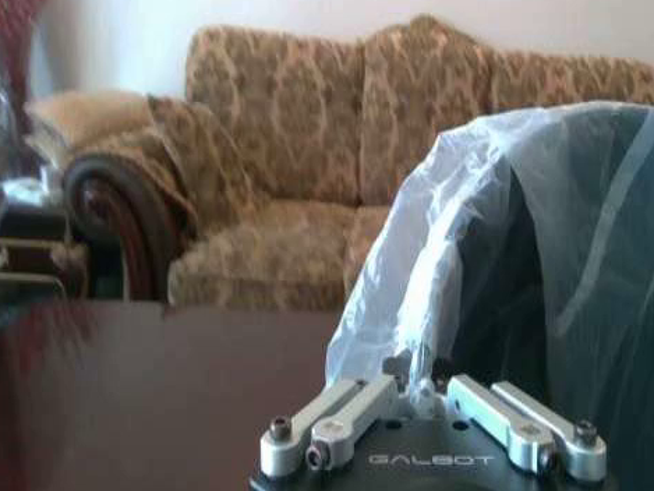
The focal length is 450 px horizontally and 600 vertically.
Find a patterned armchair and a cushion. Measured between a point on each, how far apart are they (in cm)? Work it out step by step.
Patterned armchair: pixel (255, 189), depth ≈ 182.0 cm
Cushion: pixel (280, 258), depth ≈ 139.6 cm
Offset in the image plane ≈ 27.6 cm
Depth offset = 182.0 - 139.6 = 42.4 cm
Total distance = √(offset in the image plane² + depth offset²) = √(27.6² + 42.4²) = 50.6 cm
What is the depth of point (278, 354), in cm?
85.8
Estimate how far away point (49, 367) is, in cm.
77.7
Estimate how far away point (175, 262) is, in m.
1.39
